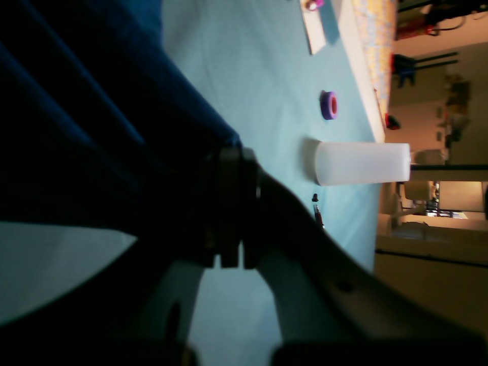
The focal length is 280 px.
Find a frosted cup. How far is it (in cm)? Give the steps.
Position in the image: (351, 163)
Edges: (362, 142), (362, 183)
Size in the image = 183 - 142 = 41 px
Physical size ~ 6.5 cm
Depth = focal length * physical size / size in the image = 280 * 6.5 / 41 = 44.4 cm
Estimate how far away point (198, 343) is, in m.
0.249
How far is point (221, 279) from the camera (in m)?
0.277
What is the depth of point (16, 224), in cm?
13.3
